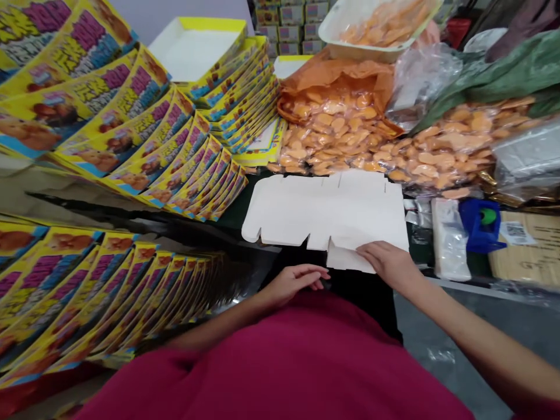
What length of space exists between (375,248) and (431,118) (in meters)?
0.60

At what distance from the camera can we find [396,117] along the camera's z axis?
61.0 centimetres

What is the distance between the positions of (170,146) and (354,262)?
1.576 feet

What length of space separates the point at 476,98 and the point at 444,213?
46.2 centimetres

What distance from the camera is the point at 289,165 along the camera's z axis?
25.21 inches

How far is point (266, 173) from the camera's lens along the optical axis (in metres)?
0.67

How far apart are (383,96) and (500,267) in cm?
68.3

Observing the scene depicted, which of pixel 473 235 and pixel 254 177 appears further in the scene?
pixel 254 177

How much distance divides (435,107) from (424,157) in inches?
7.14

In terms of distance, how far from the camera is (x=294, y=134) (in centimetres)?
68.4

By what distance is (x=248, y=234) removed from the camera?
558 mm

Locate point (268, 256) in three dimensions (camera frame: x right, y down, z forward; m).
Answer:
(-0.071, 0.400, 1.223)

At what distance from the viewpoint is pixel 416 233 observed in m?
0.48

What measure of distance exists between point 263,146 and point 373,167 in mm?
408

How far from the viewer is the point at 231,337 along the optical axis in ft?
0.83

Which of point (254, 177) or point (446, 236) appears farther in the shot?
point (254, 177)

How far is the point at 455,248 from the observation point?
418 millimetres

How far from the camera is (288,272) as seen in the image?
339 mm

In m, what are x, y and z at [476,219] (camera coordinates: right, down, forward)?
(0.504, 0.032, 0.436)

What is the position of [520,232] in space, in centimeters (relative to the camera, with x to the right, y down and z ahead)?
(62.3, 7.7, 43.1)
